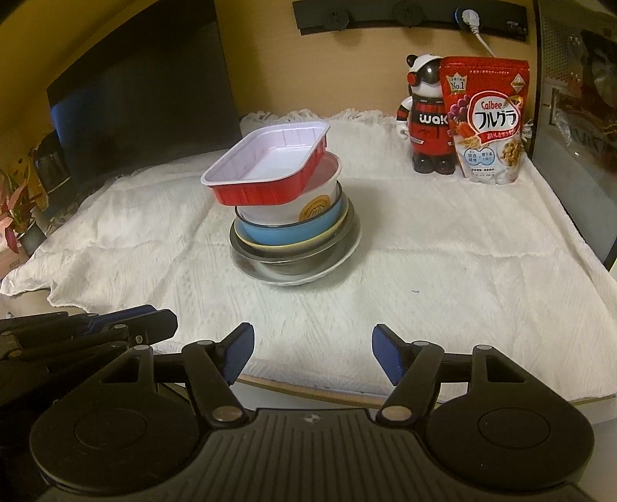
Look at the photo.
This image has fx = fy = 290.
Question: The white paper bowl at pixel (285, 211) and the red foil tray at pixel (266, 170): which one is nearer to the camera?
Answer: the white paper bowl

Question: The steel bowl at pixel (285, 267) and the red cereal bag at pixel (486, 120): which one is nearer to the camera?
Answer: the steel bowl

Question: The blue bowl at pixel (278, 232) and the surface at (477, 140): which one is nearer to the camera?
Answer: the blue bowl at pixel (278, 232)

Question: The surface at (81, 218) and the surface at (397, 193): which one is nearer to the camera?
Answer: the surface at (397, 193)

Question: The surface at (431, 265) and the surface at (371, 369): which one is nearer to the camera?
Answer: the surface at (371, 369)

